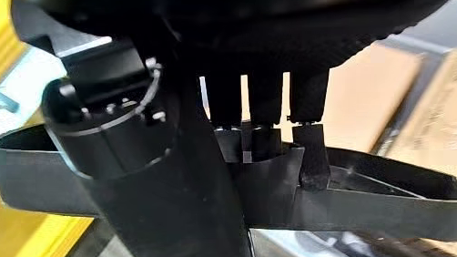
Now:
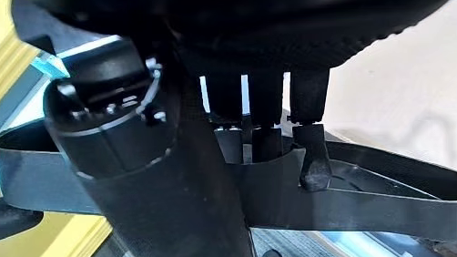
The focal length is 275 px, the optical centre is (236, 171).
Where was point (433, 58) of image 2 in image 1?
hidden
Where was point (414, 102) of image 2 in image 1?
hidden
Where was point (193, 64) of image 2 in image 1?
on the gripper
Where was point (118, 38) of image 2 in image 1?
on the gripper
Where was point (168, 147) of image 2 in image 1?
on the gripper
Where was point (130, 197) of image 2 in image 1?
on the gripper
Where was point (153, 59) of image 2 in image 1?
on the gripper
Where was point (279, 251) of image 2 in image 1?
hidden
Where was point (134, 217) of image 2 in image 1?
on the gripper
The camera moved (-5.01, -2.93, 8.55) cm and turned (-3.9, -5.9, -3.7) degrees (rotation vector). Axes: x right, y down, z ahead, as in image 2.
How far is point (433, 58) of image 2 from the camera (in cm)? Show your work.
Match in image 1: hidden, so can't triangulate
Depth ≈ 39.8 cm
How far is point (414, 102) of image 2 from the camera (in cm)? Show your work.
Match in image 1: hidden, so can't triangulate
Depth ≈ 38.8 cm
